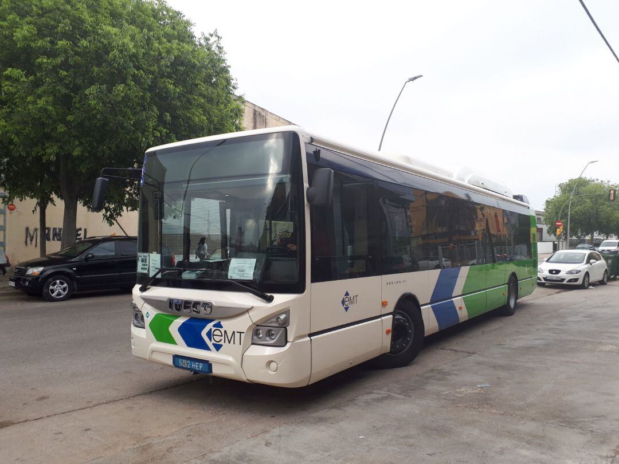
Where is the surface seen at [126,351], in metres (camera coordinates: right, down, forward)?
(-2.64, 1.73, 7.54)

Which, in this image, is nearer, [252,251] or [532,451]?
[532,451]

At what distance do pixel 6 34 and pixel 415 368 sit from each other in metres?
13.0

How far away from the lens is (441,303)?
7.71m

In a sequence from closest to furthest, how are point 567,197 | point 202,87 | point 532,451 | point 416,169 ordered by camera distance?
1. point 532,451
2. point 416,169
3. point 202,87
4. point 567,197

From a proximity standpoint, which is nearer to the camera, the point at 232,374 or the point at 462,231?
the point at 232,374

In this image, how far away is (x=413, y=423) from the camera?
463 cm

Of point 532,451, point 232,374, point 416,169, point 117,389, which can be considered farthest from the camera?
point 416,169

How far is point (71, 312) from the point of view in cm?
1111

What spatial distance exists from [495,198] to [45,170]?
525 inches

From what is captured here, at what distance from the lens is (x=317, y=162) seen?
17.1 feet

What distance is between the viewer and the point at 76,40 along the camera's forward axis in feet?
44.4

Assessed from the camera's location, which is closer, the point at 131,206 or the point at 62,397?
the point at 62,397

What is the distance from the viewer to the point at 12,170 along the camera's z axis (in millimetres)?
16109

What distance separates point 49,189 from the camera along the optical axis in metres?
16.6

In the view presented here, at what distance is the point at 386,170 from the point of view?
6.57 meters

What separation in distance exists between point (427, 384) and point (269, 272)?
8.01 feet

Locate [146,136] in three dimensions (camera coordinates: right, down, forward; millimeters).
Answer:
(-4493, -2630, 14367)

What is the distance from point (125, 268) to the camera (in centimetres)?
1437

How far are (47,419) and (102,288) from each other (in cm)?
964

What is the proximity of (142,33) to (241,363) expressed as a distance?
42.1 feet

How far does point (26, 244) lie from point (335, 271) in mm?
20417

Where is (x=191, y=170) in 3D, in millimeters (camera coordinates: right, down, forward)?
(-1222, -633, 5410)
